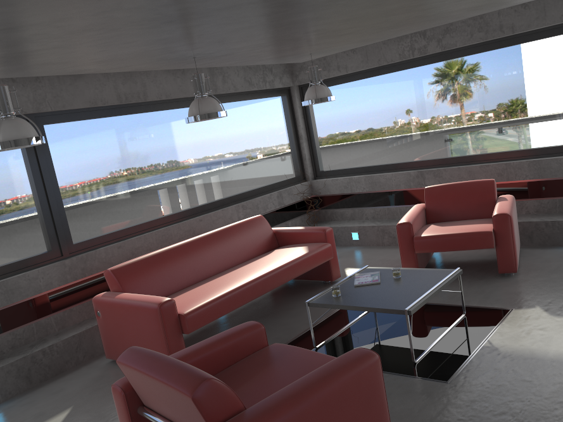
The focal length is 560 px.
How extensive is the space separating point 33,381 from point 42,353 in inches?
9.9

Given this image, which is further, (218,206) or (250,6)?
(218,206)

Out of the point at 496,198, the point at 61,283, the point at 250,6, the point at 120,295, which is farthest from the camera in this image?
the point at 496,198

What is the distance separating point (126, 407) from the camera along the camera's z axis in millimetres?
3088

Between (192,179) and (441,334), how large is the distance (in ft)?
12.7

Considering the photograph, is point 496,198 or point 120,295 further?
point 496,198

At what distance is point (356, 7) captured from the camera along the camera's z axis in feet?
13.5

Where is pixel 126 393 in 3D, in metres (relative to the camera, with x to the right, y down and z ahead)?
(-0.85, 1.01, 3.08)

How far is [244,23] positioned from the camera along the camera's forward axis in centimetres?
390

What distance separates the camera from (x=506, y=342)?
4245 mm

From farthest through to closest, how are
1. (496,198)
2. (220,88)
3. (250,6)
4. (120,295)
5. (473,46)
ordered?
(220,88), (473,46), (496,198), (120,295), (250,6)

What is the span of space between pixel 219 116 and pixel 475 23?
12.1ft

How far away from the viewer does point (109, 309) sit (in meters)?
5.07

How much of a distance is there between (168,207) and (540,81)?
472 centimetres

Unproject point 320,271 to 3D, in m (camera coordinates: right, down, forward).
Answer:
(0.46, 0.72, 6.59)

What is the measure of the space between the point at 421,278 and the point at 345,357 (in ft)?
6.80

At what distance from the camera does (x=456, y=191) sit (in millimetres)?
6517

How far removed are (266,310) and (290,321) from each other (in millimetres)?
522

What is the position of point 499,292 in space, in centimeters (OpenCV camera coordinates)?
(207, 78, 530)

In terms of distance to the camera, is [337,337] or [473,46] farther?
[473,46]

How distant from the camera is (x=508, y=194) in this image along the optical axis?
703 centimetres

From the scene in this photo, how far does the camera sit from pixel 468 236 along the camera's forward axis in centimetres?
568

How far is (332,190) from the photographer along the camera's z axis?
8.70m
